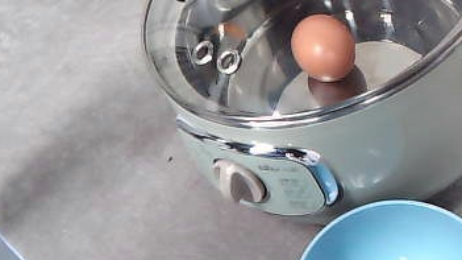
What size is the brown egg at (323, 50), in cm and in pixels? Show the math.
Physical size ≈ 4.7 cm
Edges: (323, 15), (323, 81)
Size in pixels = 81 - 15 = 66 px
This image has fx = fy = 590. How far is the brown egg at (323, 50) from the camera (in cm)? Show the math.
Distance = focal length * physical size / size in pixels = 590 * 4.7 / 66 = 42.0 cm
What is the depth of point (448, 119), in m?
0.346
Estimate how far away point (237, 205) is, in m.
0.480
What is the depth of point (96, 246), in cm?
50.8
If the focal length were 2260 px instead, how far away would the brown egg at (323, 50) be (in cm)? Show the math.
Distance = focal length * physical size / size in pixels = 2260 * 4.7 / 66 = 160.9 cm
